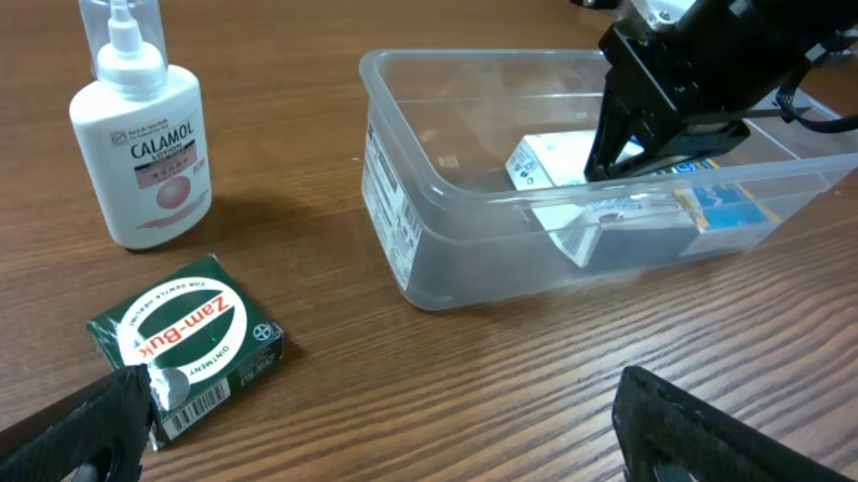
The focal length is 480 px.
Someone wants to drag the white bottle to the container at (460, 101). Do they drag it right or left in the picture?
Right.
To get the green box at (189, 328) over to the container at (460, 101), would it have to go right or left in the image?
Right.
